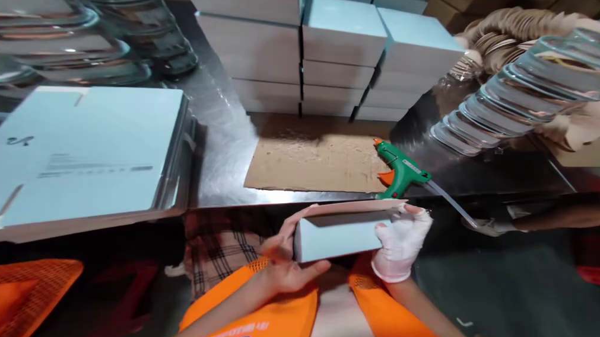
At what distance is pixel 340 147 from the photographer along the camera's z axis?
0.465 m

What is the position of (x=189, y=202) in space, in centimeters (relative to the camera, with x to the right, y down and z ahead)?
(-20.2, 8.3, 42.5)

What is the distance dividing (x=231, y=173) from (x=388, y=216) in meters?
0.334

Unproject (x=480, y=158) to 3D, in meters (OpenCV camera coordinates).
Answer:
(0.514, -0.036, 0.440)

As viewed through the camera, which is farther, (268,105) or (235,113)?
(235,113)

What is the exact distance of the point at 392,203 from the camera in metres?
0.274

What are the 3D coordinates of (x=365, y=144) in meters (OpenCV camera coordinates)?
(0.171, -0.082, 0.463)

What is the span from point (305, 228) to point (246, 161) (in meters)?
0.261

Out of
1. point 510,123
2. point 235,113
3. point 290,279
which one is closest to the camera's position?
point 290,279

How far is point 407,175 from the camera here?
0.387 m

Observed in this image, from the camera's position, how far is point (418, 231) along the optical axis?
242 millimetres

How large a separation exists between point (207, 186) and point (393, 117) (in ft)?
1.651

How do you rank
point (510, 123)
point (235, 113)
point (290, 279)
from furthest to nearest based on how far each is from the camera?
point (235, 113) → point (510, 123) → point (290, 279)

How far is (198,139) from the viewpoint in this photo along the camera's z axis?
0.501m

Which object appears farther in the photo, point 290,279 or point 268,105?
point 268,105

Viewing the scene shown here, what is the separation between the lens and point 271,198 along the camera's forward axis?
1.354 feet

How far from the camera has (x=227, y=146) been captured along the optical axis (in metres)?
0.480

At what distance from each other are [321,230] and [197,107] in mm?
542

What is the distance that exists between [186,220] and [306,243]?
40.7 cm

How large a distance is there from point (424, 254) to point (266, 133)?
134.8 cm

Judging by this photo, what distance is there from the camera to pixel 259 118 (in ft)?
1.730

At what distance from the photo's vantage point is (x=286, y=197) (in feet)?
1.347
